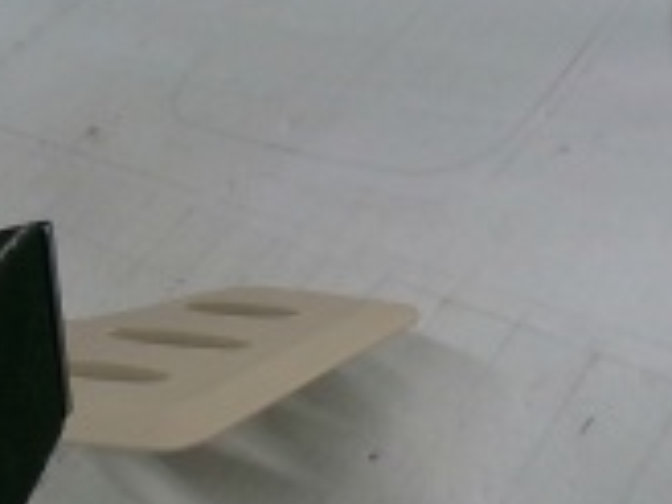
Relative to the camera, the slotted spatula at (x=231, y=362) sits at a depth of 0.17 m.
Depth-wise, of the spot at pixel (x=170, y=370) and the spot at pixel (x=444, y=59), the nearer is the spot at pixel (x=170, y=370).
Taking the spot at pixel (x=596, y=30) as the reference, the spot at pixel (x=182, y=2) is farther away by 0.12 m.
The z-distance from the camera to the spot at pixel (x=252, y=190) is 0.27 m.
